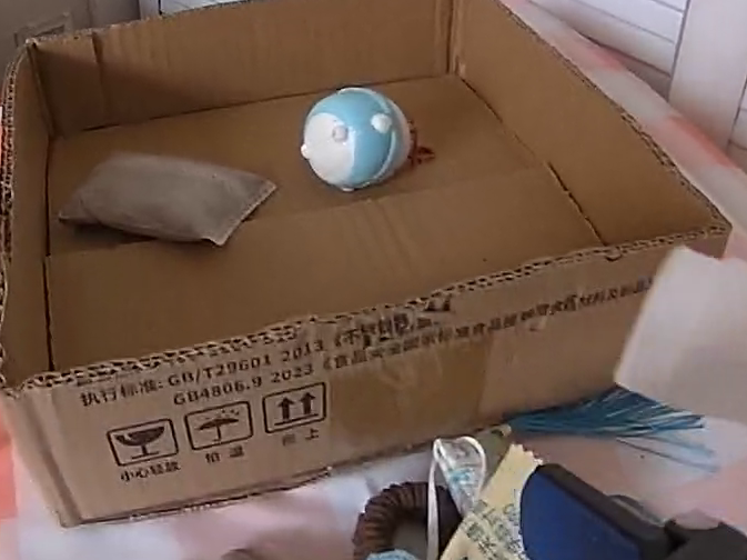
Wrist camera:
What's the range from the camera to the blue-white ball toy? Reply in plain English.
Estimated at 0.359m.
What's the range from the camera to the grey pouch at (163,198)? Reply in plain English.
Estimated at 0.359m.
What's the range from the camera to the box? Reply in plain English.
Estimated at 0.240m.
